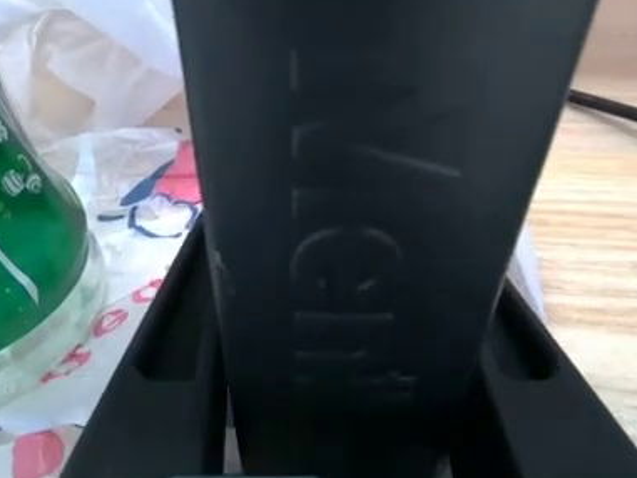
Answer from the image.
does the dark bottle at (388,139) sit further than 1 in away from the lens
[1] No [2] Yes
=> [2]
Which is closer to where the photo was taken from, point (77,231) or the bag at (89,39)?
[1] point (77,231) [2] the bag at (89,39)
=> [1]
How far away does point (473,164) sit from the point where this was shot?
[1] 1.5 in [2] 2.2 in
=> [2]
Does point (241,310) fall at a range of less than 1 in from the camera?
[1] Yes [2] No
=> [2]
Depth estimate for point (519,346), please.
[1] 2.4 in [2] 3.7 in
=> [2]
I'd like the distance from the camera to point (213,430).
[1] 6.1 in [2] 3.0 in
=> [2]
